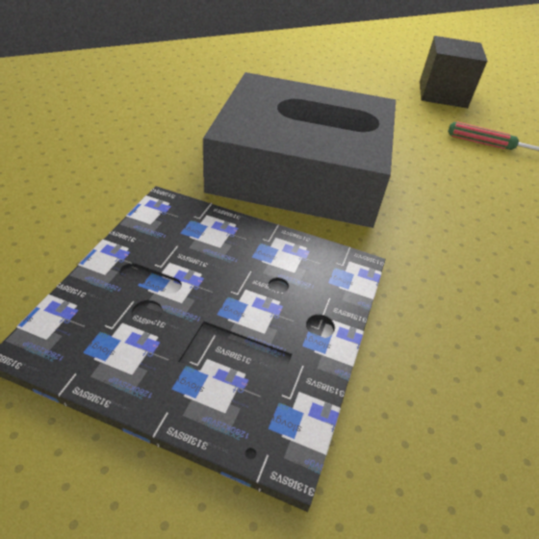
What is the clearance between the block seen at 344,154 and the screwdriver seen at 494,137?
8 cm

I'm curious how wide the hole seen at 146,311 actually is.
2 cm

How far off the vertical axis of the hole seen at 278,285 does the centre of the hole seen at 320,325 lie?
4 cm

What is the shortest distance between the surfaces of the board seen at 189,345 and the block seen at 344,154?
2 cm

